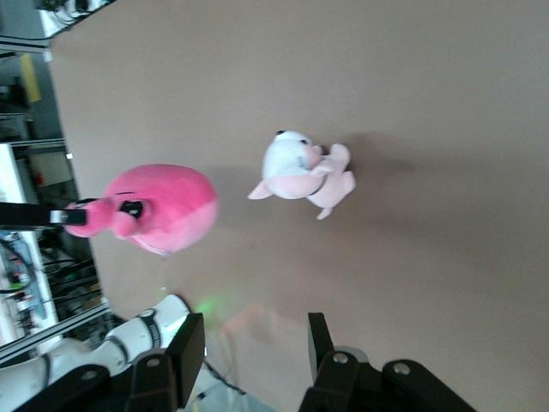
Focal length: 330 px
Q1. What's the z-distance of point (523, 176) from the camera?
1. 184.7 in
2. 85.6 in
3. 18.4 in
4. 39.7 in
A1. 3. 18.4 in

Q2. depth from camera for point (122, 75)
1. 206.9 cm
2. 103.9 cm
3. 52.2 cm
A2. 2. 103.9 cm

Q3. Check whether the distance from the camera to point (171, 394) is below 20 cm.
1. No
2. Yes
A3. 2. Yes

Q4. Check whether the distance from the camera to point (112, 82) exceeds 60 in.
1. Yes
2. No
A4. 2. No

